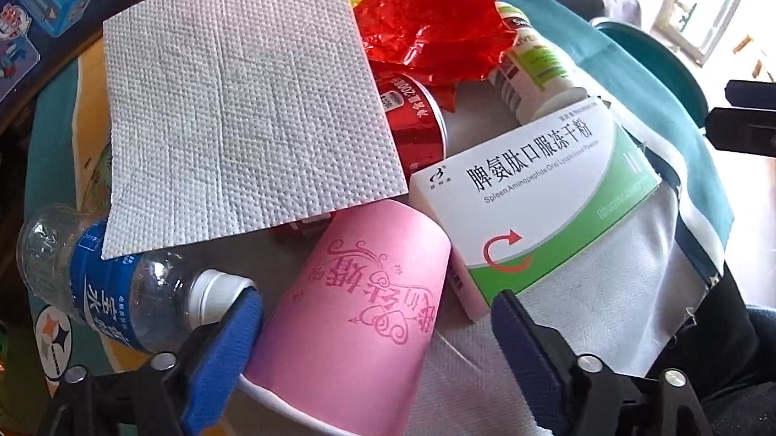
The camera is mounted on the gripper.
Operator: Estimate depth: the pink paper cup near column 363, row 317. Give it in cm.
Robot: 10.3 cm
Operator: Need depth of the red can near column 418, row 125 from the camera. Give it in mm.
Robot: 147 mm
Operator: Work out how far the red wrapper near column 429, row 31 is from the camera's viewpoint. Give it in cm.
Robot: 18.4 cm
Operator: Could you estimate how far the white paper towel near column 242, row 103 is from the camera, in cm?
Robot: 14.0 cm
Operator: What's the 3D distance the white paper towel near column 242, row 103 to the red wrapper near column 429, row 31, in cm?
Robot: 11.9 cm
